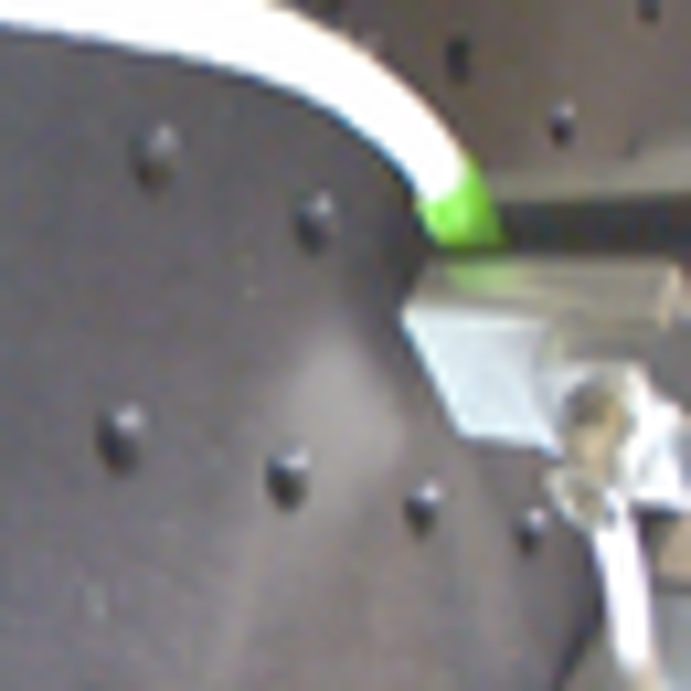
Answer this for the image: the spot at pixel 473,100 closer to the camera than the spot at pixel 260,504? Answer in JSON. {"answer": false}
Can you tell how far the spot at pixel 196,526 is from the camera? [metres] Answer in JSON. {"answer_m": 0.129}
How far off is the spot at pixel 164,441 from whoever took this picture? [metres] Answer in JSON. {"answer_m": 0.126}
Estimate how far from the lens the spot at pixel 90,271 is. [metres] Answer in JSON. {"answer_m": 0.120}
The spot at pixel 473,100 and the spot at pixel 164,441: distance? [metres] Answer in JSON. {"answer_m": 0.064}
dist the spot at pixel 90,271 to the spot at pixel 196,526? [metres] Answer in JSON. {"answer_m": 0.026}
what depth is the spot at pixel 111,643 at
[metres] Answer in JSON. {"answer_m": 0.121}
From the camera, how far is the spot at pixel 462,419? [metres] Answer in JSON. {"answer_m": 0.148}
